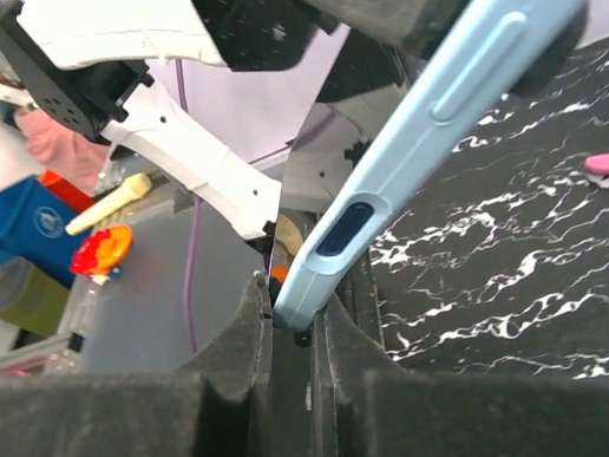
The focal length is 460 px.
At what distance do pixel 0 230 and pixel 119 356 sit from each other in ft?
6.221

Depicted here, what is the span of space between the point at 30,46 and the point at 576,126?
0.596m

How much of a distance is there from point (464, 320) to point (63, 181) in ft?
7.468

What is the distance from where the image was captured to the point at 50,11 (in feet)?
1.086

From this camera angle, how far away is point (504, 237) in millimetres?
534

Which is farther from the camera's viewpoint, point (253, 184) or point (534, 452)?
point (253, 184)

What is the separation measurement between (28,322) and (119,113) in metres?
2.097

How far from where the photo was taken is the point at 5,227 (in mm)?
2231

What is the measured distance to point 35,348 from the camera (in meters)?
0.827

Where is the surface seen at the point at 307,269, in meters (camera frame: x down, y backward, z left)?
(0.009, -0.101, -0.001)

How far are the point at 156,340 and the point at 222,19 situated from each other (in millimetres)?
578

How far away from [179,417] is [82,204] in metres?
2.569

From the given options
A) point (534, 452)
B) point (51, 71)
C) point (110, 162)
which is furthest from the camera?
point (110, 162)

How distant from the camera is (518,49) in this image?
0.060 metres

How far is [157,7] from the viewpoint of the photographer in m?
0.278

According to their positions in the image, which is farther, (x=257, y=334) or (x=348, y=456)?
(x=257, y=334)

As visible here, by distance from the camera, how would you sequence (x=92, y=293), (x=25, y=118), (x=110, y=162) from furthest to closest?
(x=25, y=118) > (x=110, y=162) > (x=92, y=293)

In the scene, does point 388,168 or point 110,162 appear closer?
point 388,168

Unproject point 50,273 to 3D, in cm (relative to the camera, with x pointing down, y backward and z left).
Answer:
(22.2, -227.3, 126.1)

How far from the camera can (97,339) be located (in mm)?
792

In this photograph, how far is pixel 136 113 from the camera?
433mm

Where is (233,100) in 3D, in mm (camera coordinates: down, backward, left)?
(-213, -775, 120)

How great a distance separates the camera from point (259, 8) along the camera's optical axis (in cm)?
23.7
